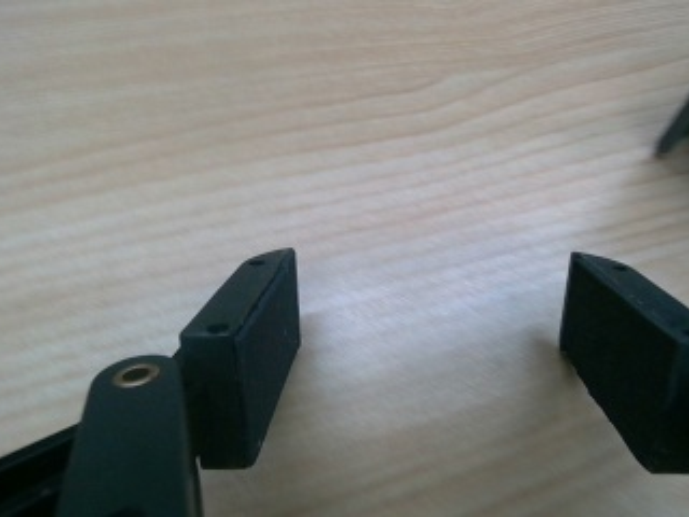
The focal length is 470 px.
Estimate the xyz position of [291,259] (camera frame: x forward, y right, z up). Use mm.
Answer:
(93, -10, 0)

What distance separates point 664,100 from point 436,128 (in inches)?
3.20

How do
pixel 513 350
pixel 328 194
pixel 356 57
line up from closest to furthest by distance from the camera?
pixel 513 350, pixel 328 194, pixel 356 57

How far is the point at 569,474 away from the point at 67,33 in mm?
206

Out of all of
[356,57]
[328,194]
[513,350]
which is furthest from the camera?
[356,57]

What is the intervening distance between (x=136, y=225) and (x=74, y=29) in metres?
0.09

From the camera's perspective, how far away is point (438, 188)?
0.13m

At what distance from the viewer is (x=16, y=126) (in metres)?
0.15

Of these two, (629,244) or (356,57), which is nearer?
(629,244)

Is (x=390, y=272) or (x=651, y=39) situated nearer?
(x=390, y=272)

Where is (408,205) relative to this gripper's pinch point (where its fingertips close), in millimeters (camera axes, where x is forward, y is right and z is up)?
(20, -2, 23)

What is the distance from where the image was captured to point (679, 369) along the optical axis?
0.06 metres

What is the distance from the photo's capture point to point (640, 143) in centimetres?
14.1

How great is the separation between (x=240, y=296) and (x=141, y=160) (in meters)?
0.09

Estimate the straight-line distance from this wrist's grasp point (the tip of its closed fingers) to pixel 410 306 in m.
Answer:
0.008

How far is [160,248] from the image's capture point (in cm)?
12.9

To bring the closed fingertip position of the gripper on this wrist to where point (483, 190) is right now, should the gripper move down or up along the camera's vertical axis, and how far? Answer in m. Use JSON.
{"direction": "up", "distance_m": 0.027}

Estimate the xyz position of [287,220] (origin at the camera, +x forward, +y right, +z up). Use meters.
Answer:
(0.131, -0.015, 0.010)

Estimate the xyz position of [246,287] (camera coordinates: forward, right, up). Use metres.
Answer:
(0.080, -0.016, -0.005)

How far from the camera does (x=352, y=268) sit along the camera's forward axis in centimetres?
12.3

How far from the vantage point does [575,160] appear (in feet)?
0.45

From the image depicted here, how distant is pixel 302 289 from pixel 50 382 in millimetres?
61

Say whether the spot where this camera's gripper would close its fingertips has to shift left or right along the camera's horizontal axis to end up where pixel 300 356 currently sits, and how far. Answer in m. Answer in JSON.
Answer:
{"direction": "left", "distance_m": 0.030}

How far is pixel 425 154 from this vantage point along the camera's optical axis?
14.0 centimetres

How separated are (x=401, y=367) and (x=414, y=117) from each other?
0.08 m

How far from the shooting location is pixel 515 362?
11.0 cm
